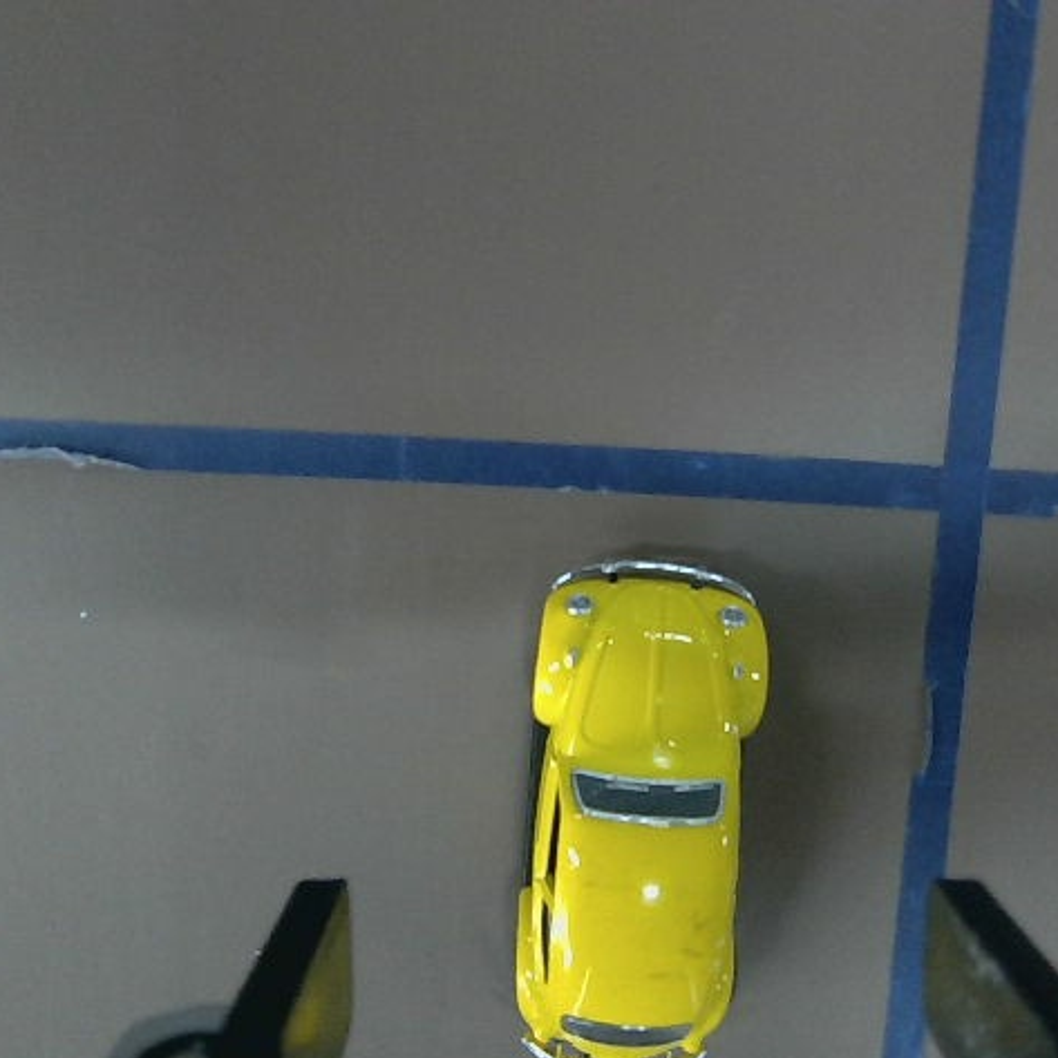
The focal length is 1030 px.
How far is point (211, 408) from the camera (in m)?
0.22
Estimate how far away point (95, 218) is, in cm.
21.4
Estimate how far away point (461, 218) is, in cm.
21.4
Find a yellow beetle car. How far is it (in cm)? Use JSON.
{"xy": [652, 658], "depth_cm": 20.4}
